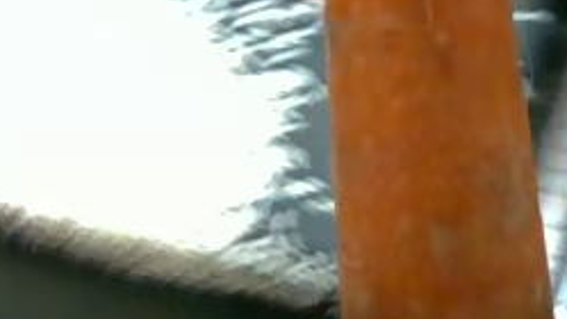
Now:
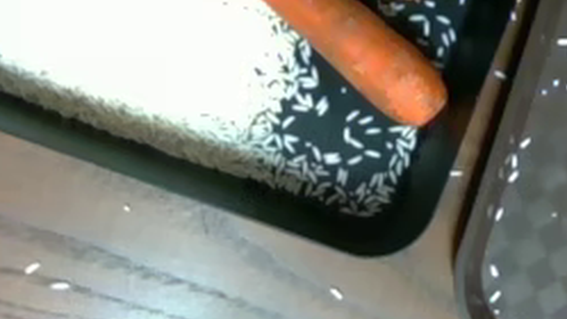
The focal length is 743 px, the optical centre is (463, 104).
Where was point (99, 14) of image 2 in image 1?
[22, 98]
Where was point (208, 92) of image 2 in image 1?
[176, 188]
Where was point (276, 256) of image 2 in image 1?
out of view
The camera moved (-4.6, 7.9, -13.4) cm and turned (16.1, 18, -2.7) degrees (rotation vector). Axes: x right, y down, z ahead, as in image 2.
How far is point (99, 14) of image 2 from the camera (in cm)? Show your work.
Same point in image 1: (22, 98)
Lens distortion: small
Without the rotation = (22, 98) rotated by (-16.1, -18, 2.7) degrees = (-419, 310)
Parallax in x = -419 - 99 = -518 px
Pixels from centre = -419 - 463 = -882 px
Depth = (focal length · move right - pixels from centre · move ahead) / parallax = (743 · (-4.6) - (-882) · (-13.4)) / (-518) = (-3417.8 - 11818.8) / (-518) = -15236.6 / (-518) = 29.4 cm
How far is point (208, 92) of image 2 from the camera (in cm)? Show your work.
Same point in image 1: (176, 188)
Lens distortion: small
Without the rotation = (176, 188) rotated by (-16.1, -18, 2.7) degrees = (-196, 433)
Parallax in x = -196 - 208 = -404 px
Pixels from centre = -196 - 463 = -659 px
Depth = (focal length · move right - pixels from centre · move ahead) / parallax = (743 · (-4.6) - (-659) · (-13.4)) / (-404) = (-3417.8 - 8830.6) / (-404) = -12248.4 / (-404) = 30.3 cm
